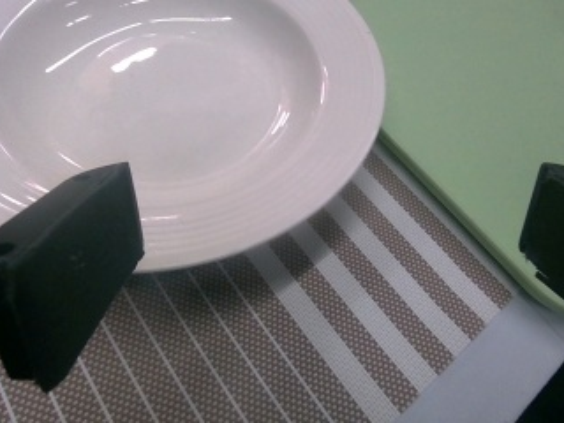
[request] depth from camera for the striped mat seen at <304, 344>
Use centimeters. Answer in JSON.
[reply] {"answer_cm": 15.5}
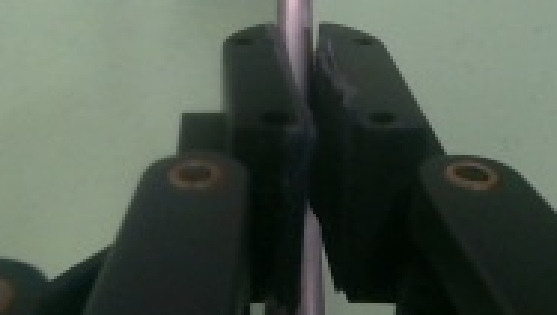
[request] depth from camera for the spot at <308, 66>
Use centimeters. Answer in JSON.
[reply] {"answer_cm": 11.0}
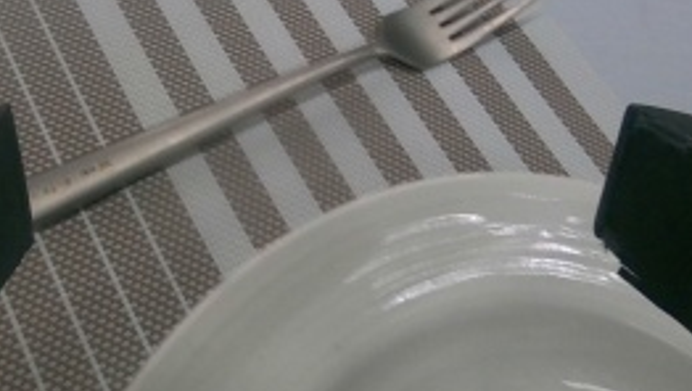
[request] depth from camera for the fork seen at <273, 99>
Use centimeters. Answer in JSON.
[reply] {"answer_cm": 17.0}
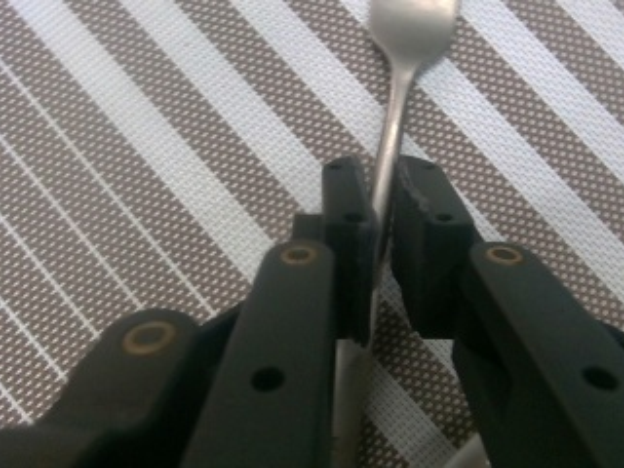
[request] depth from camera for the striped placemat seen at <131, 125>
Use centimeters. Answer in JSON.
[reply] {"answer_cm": 11.4}
